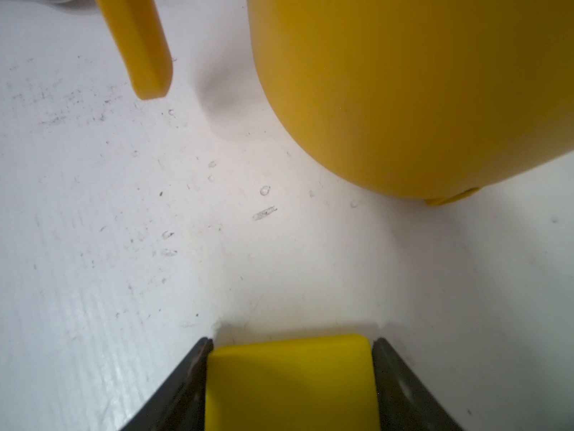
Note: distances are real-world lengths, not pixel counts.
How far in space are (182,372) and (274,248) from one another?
0.177 feet

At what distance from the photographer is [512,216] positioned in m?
0.125

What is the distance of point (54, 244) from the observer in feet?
0.342

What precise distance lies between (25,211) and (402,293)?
17.0 centimetres

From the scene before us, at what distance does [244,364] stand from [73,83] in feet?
0.495

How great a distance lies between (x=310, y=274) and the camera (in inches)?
4.31

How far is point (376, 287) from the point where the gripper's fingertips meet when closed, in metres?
0.045

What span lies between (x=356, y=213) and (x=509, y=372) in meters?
0.093

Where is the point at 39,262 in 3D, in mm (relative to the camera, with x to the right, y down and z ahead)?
(-102, 18, 102)

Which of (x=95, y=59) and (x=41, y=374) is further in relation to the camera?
(x=95, y=59)

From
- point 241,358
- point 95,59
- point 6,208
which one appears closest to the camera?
point 241,358

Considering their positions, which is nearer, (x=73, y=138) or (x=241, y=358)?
(x=241, y=358)

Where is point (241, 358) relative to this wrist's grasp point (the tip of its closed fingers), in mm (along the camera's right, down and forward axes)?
(-19, -3, -10)

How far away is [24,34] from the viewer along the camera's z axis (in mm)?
131

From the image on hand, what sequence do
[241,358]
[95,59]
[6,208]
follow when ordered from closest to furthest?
[241,358], [6,208], [95,59]

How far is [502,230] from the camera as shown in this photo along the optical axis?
0.402 feet

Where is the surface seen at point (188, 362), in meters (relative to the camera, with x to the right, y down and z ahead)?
(-0.032, 0.045, 0.080)

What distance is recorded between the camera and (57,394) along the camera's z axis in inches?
3.59

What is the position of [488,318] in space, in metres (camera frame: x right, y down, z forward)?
(0.094, 0.045, 0.110)

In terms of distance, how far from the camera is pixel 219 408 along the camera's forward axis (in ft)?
0.268

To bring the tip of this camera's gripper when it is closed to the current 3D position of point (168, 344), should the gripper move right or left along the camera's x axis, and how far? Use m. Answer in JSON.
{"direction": "left", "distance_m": 0.050}

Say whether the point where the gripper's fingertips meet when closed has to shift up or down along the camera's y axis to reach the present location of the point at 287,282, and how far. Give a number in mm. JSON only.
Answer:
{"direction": "up", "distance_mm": 22}

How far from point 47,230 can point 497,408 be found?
20.4cm

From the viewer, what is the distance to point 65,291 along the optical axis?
10.0cm

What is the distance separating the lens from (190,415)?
7.8cm

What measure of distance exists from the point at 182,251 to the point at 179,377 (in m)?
0.048

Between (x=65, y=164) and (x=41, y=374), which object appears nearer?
(x=41, y=374)
